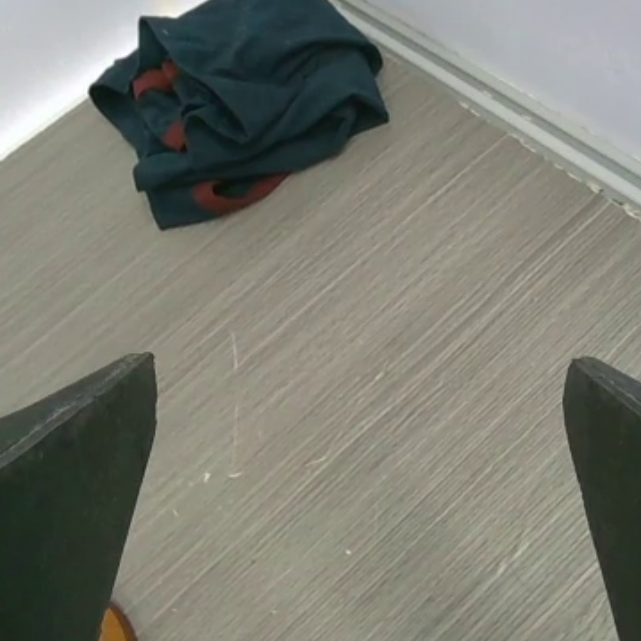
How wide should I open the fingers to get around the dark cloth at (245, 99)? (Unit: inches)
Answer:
7.9 inches
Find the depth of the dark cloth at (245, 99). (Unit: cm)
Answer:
46.2 centimeters
